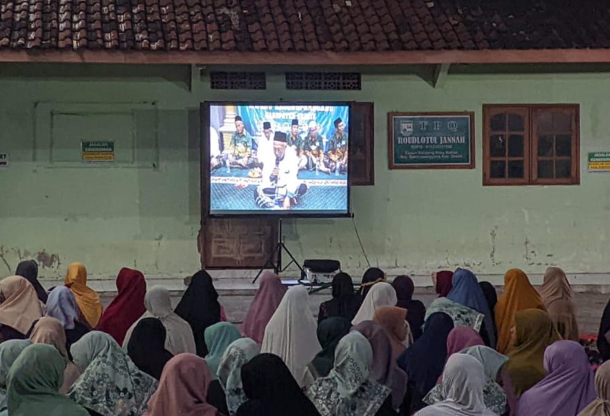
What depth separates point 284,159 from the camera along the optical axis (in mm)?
11084

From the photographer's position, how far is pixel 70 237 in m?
11.3

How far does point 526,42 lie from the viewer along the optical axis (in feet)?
36.7

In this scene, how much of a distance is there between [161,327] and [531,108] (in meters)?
7.86

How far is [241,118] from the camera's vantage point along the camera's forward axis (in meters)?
11.0

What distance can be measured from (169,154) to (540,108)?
4.24 meters

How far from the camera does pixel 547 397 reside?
4419 millimetres

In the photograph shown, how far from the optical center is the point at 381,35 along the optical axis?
1103 centimetres

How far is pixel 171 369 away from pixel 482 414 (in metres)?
1.15

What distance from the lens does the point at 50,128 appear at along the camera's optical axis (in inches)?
440

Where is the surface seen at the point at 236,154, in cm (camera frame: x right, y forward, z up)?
(-73, 1101, 56)

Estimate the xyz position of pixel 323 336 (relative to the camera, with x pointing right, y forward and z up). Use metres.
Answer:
(0.09, 5.35, -0.66)

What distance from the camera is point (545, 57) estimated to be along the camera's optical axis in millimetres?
11189

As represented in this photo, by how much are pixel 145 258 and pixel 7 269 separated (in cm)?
148

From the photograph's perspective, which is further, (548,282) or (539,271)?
(539,271)

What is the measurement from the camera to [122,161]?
11305 mm

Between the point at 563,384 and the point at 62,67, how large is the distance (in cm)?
809

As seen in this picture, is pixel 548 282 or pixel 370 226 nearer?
pixel 548 282

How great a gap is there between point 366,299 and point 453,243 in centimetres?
533

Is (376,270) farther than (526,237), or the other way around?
(526,237)

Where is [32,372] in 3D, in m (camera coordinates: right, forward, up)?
(-0.95, 3.60, -0.58)
